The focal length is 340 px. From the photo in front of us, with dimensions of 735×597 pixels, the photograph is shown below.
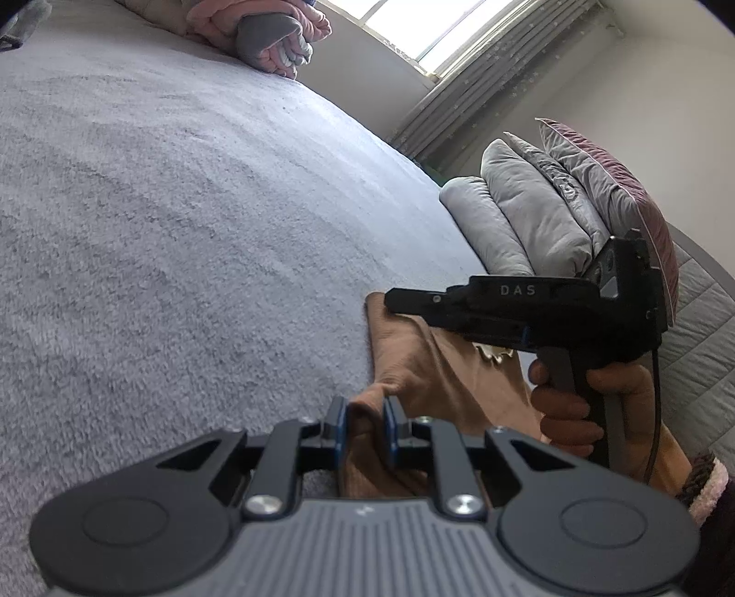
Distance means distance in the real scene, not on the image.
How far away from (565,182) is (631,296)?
2.379ft

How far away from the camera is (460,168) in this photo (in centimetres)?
212.6

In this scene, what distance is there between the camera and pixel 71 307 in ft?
0.32

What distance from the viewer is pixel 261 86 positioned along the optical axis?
60.0 cm

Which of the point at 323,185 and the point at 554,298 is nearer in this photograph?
the point at 554,298

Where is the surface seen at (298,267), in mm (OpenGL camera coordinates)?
(-45, 37, -229)

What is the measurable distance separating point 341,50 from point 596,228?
6.485ft

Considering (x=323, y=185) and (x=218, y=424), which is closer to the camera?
(x=218, y=424)

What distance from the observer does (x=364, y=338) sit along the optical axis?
232mm

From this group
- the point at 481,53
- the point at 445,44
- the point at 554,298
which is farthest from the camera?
the point at 445,44

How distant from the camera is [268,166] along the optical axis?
313 mm

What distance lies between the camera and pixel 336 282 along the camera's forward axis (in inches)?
10.00

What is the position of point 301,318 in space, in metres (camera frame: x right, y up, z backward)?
(-0.037, 0.002, -0.198)

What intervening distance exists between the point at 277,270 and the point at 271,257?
0.039 ft

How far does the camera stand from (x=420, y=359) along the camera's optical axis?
0.20 m

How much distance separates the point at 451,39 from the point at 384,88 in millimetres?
720

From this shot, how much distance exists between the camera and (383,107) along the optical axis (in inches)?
76.19
